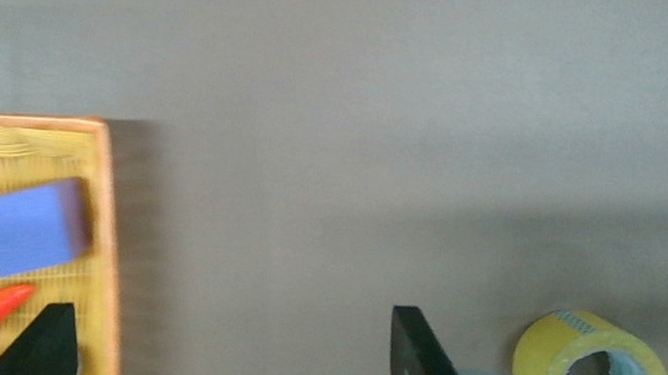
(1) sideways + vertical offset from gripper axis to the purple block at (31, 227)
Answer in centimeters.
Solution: Left: 16.7 cm, down: 2.8 cm
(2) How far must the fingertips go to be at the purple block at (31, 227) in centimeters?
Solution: Approximately 28.9 cm
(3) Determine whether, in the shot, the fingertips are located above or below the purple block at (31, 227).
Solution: Below
